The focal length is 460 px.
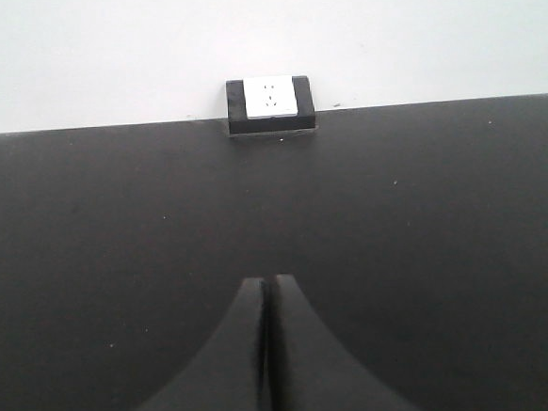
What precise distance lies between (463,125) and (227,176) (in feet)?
1.307

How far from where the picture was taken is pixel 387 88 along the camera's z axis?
2.783 ft

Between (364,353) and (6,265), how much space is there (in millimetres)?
367

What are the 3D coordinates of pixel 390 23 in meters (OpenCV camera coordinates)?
(0.198, -0.310, 0.790)

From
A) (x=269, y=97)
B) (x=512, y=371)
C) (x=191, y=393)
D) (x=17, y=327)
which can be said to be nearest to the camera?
(x=191, y=393)

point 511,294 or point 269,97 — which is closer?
point 511,294

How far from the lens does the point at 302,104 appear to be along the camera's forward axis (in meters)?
0.775

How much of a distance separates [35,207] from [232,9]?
16.99 inches

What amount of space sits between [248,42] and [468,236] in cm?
49.1

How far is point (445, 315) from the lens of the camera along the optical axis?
39.1 centimetres

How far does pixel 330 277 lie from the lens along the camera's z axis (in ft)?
1.439

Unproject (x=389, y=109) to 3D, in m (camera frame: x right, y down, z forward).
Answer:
(0.209, -0.174, 0.839)

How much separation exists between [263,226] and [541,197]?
0.327 meters

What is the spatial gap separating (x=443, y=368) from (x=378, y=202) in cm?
24.3

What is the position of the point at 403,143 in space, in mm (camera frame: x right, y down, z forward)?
(196, -94, 703)

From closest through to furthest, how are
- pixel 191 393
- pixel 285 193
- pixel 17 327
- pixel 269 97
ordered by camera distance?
1. pixel 191 393
2. pixel 17 327
3. pixel 285 193
4. pixel 269 97

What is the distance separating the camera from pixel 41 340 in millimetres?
386

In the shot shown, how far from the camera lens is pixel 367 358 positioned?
1.168 feet

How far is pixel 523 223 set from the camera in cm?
50.5

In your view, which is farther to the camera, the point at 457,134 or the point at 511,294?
the point at 457,134

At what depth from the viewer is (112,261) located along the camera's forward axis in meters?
0.476

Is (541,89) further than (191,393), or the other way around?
(541,89)

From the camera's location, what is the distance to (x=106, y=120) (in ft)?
2.701
